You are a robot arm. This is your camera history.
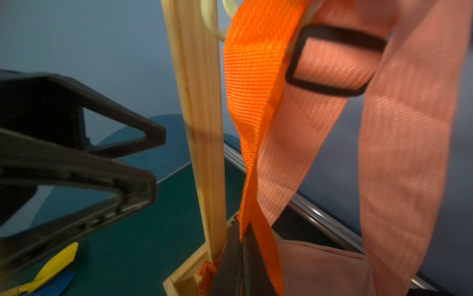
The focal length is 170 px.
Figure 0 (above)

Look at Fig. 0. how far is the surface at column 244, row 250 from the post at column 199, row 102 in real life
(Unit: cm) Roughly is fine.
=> 13 cm.
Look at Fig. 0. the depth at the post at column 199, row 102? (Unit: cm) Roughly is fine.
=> 17 cm.
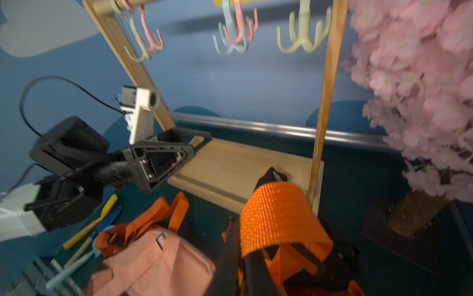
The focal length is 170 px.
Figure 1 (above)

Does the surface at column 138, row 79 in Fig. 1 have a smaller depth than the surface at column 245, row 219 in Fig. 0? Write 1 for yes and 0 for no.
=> 0
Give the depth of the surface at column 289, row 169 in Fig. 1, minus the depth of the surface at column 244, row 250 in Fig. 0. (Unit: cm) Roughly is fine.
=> 53 cm.
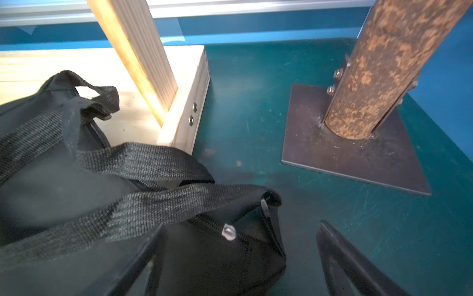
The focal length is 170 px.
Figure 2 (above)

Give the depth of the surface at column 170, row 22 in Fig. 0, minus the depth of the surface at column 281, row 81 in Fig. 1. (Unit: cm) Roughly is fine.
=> -47 cm.
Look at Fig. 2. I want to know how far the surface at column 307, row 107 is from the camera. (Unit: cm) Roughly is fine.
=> 25 cm.
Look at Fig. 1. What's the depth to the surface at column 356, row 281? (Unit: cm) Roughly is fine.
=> 40 cm.
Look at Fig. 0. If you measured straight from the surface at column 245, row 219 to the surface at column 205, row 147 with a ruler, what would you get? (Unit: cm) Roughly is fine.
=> 13 cm.
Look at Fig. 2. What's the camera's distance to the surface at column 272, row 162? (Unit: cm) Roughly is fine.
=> 20 cm.
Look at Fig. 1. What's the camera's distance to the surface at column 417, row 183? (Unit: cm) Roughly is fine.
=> 30 cm.
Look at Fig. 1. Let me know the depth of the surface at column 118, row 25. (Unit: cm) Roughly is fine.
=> 40 cm.
